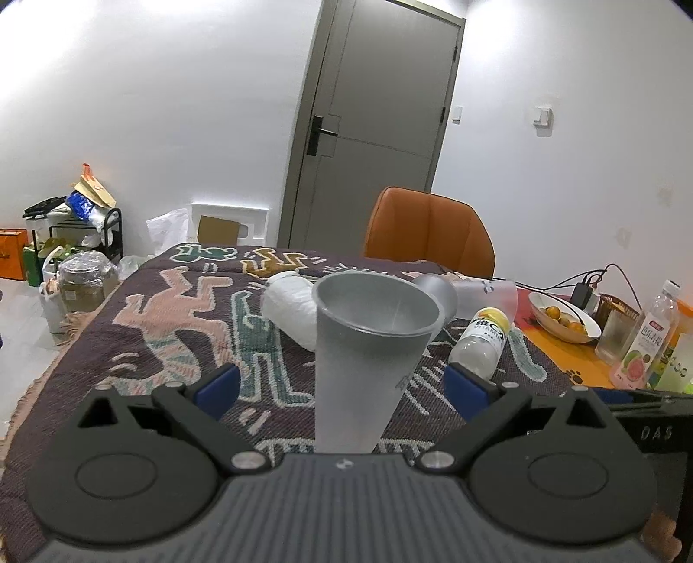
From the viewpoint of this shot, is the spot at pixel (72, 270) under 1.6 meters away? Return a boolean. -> True
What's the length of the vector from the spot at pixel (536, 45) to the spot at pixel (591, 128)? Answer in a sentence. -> The distance from the spot at pixel (536, 45) to the spot at pixel (591, 128) is 0.55 meters.
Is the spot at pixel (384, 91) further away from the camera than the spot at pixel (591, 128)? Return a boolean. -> True
